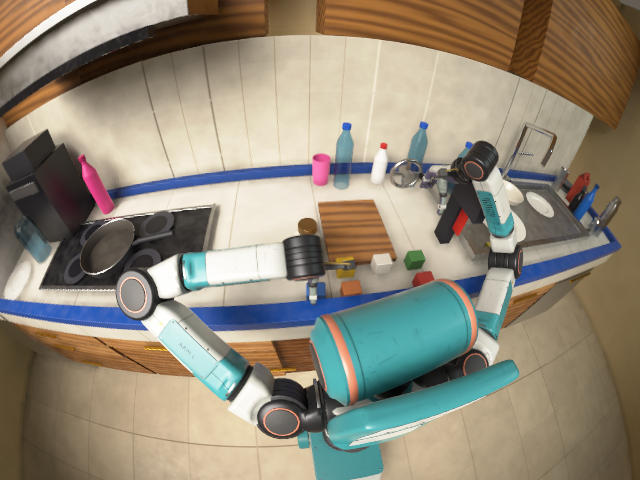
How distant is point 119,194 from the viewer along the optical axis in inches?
37.89

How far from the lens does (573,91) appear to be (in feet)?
2.64

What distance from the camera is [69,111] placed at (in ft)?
2.05

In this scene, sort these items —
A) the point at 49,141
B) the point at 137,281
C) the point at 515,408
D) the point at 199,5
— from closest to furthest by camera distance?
the point at 137,281 < the point at 199,5 < the point at 49,141 < the point at 515,408

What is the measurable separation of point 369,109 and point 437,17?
18.91 inches

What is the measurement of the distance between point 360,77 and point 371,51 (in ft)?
0.36

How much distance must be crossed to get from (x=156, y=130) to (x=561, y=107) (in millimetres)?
2024

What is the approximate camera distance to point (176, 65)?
66.0 centimetres

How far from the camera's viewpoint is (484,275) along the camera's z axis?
2.315 feet

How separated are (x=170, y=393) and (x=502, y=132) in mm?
2347

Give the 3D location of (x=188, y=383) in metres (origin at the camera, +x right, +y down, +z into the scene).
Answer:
(-0.789, 0.861, 1.258)

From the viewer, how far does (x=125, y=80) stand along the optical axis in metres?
0.64

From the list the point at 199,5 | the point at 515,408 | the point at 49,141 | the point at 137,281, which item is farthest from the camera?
the point at 515,408

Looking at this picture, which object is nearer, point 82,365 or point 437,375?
point 437,375

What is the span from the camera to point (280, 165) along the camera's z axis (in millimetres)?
1054

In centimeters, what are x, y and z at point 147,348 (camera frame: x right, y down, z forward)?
(-63.5, 39.9, 75.4)

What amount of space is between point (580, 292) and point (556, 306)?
1.477ft

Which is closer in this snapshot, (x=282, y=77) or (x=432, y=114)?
(x=282, y=77)

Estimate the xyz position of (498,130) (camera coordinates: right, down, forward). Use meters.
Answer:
(0.887, -0.544, 1.001)

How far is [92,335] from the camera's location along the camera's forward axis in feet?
2.13

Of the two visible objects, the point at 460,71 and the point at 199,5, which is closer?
the point at 199,5

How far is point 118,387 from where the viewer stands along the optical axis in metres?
1.14

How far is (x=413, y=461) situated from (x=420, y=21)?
2.04 m
